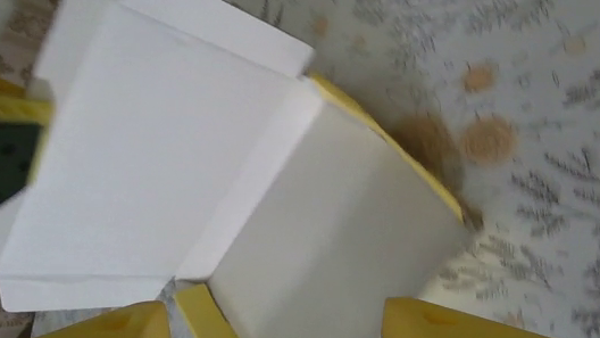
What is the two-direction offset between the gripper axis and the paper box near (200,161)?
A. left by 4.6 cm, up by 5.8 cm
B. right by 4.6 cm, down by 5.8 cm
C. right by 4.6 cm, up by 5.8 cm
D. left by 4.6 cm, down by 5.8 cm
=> D.
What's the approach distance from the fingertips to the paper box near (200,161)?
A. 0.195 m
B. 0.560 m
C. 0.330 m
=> A.
